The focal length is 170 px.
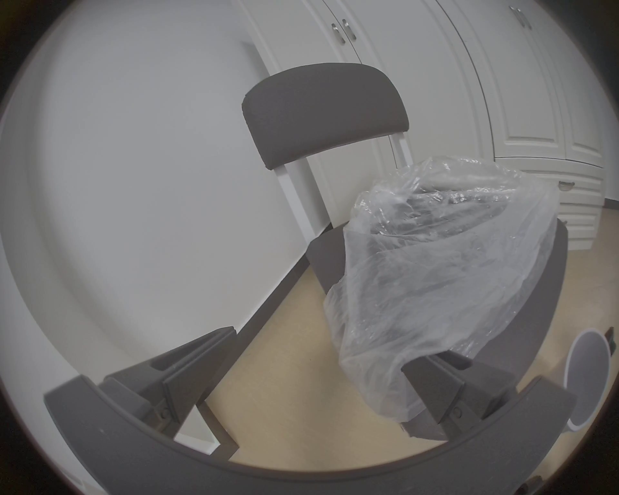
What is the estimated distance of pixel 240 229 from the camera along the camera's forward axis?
0.72m

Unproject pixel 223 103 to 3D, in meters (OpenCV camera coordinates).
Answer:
(-0.414, -0.702, 0.592)

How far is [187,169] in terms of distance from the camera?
0.52 m

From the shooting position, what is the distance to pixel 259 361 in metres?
0.61

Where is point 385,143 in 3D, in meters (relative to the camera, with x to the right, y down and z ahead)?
(0.301, -0.415, 0.556)

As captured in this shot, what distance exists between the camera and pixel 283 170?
1.069ft

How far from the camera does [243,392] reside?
0.50m

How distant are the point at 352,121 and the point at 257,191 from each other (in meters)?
0.60

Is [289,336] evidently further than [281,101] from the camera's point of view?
Yes

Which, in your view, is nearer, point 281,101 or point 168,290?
point 281,101

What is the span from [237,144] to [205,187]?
282 millimetres

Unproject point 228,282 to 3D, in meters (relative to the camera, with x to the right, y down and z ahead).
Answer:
(-0.347, 0.147, 0.666)

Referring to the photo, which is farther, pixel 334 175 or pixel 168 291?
pixel 334 175

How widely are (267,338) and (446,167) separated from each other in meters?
0.87

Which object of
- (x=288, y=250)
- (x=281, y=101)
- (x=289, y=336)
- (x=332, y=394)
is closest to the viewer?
(x=281, y=101)

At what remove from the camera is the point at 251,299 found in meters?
0.75

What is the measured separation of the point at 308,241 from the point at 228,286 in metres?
0.49

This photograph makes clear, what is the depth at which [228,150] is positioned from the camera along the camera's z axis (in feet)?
2.14

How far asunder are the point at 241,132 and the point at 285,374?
3.582ft

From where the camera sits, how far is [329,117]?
0.941 feet

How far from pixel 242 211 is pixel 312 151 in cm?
51.7

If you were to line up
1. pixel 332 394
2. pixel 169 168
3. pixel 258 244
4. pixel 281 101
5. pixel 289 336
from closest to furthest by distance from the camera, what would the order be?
1. pixel 281 101
2. pixel 332 394
3. pixel 169 168
4. pixel 289 336
5. pixel 258 244

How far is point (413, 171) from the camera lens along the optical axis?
0.815ft
